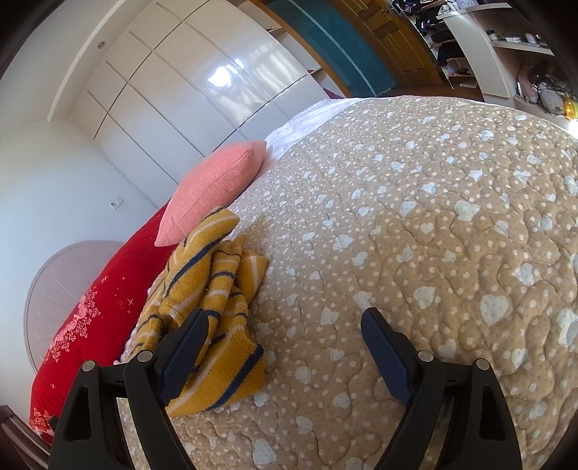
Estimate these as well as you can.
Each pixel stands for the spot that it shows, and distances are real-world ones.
Compute the norm of the vector from the point at (x=340, y=253) to the point at (x=126, y=209). Tell me briefly.
roughly 2374 mm

Compute the norm of the vector from the point at (x=347, y=161) to the point at (x=112, y=198). Tell me briefly.
roughly 2344 mm

Compute the norm of the vector from the point at (x=324, y=89) to the point at (x=179, y=337). Tell me briefly.
roughly 2641 mm

With the point at (x=340, y=253) as zero, what's the depth of the point at (x=324, y=89)? Tell me briefly.
1809 mm, approximately.

How far does the camera sit from the point at (x=179, y=337)? Tell me briefly.
Roughly 80 mm from the viewpoint.

Depth of the point at (x=347, y=161) from the viewer? Tell me briefly.
Roughly 265 mm.

Depth estimate for the point at (x=126, y=209), please. Tell me briefly.
About 1811 mm.

what is distance of the point at (x=314, y=148) to the camera
Tell me briefly.
The depth is 411 mm.

